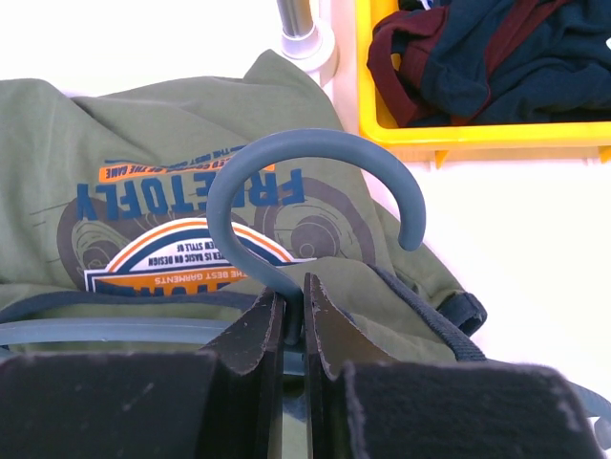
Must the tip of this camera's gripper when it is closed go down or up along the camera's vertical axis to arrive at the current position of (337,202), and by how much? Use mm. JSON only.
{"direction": "up", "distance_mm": 41}

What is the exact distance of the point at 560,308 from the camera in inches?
10.53

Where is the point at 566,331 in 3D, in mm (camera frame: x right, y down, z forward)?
(186, 70, 264)

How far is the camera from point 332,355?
0.074 m

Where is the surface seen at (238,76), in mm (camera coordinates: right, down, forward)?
(-60, -140, 333)

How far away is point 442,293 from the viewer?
0.265m

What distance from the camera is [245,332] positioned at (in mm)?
89

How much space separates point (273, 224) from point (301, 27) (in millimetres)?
151

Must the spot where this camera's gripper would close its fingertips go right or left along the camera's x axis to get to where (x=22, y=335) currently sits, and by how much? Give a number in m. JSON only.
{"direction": "left", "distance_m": 0.116}

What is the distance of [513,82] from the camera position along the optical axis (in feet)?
0.872

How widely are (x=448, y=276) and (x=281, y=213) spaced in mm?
129

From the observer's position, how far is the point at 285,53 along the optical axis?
0.301 m

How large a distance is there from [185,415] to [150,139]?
0.958 feet

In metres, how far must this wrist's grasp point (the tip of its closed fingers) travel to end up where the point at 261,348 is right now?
0.071

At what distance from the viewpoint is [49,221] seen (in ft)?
0.923

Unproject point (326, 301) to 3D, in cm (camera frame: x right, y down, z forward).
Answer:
(0.6, 2.1, 11.3)

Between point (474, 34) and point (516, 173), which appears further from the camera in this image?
point (516, 173)

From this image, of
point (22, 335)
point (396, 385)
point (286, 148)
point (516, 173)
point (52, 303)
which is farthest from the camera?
point (516, 173)

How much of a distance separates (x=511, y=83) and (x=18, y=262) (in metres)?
0.385

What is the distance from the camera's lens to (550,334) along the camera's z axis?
264 millimetres

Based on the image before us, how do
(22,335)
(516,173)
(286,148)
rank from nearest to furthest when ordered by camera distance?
(286,148), (22,335), (516,173)

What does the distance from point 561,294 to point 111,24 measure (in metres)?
0.457

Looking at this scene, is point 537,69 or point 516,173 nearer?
point 537,69

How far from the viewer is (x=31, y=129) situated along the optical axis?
291 millimetres

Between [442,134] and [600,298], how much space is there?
6.67 inches

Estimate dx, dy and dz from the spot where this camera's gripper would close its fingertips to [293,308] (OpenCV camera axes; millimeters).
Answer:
(0, 1, -42)

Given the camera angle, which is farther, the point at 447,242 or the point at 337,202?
the point at 447,242
